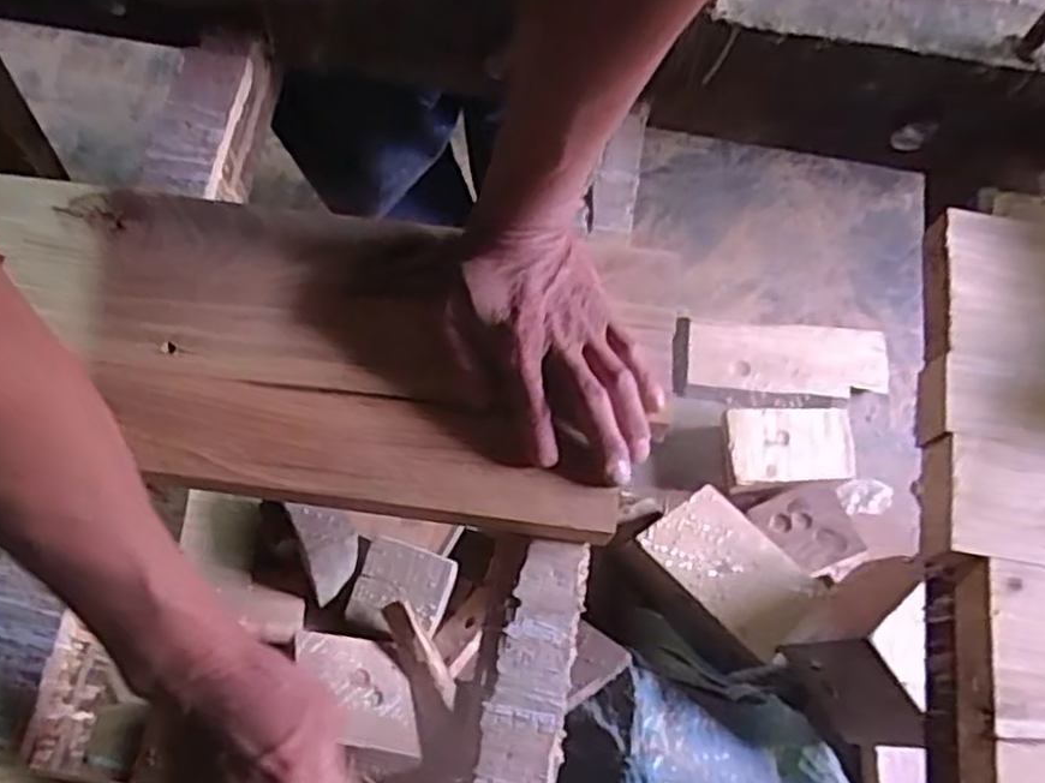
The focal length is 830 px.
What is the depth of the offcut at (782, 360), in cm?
132.8
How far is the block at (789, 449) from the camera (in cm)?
124.0
